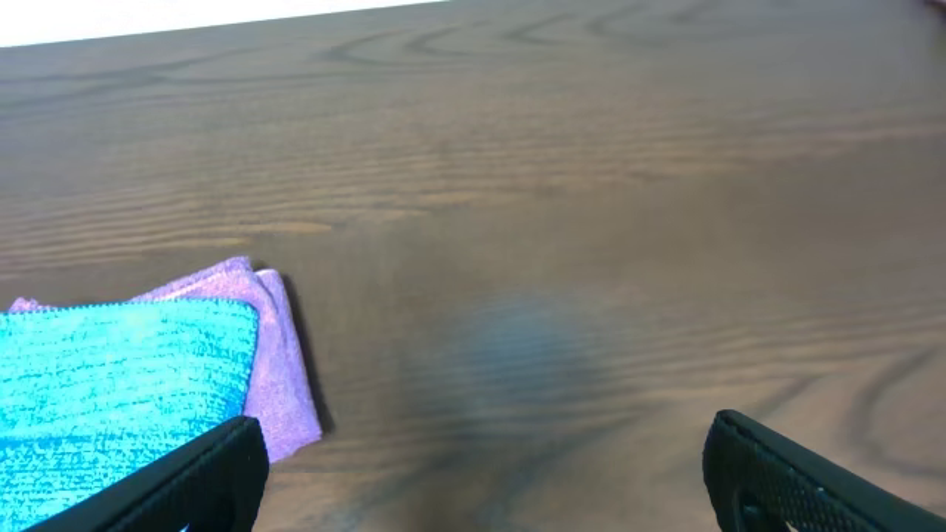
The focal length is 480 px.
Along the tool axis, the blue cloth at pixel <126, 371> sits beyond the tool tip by 11.4 cm.
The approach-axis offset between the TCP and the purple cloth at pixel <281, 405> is 12.2 cm.
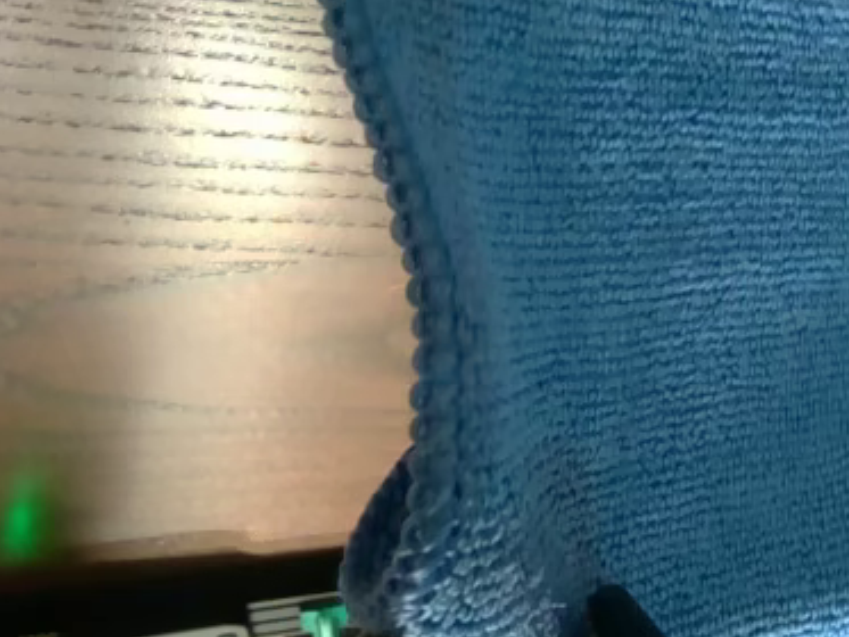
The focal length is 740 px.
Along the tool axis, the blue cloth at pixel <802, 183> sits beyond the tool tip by 7.6 cm.
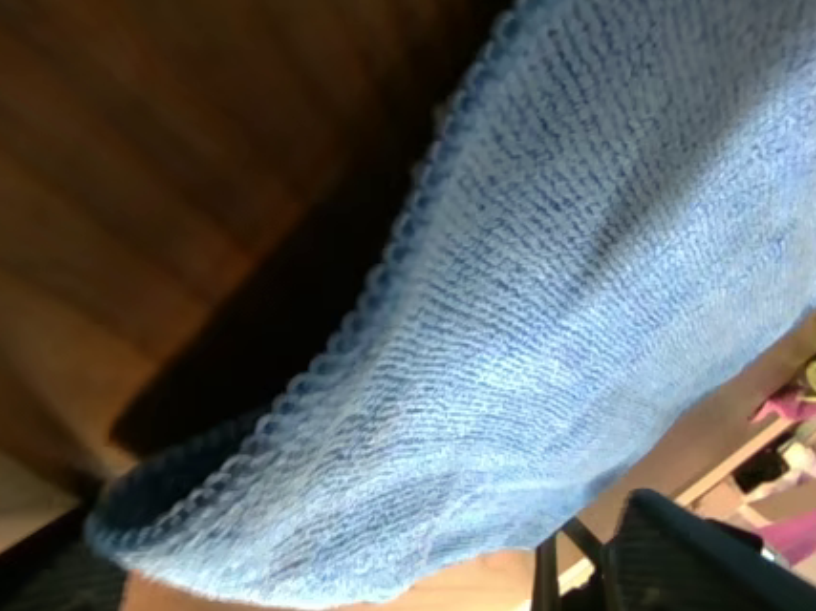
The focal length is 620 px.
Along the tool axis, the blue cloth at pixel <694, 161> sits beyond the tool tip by 3.9 cm.
